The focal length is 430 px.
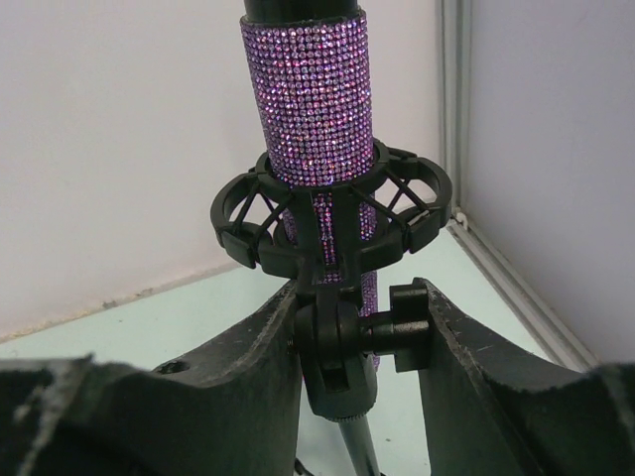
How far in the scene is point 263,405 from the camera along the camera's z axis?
2.96 inches

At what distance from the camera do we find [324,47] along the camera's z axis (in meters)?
0.127

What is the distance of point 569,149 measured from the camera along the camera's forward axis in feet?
1.239

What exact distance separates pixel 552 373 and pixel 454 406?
0.70 inches

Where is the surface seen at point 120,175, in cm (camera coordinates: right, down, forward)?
(-22.9, -7.4, 52.6)

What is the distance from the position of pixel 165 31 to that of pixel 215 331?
1.094ft

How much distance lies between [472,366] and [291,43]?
0.336ft

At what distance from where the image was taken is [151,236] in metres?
0.582

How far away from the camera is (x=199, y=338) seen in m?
0.524

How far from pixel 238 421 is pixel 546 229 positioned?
0.469m

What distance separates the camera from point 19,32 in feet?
1.397

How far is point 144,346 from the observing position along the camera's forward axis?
53.2 centimetres

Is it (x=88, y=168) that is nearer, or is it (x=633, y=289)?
(x=633, y=289)

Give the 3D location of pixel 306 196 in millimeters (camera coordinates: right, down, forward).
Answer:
(-4, -15, 152)

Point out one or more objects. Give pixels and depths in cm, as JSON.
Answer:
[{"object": "metal rail", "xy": [507, 282], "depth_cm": 49.8}]

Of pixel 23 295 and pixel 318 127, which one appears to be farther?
pixel 23 295

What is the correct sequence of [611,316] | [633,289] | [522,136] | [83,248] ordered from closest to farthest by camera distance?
[633,289] → [611,316] → [522,136] → [83,248]

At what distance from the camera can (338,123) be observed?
0.465ft
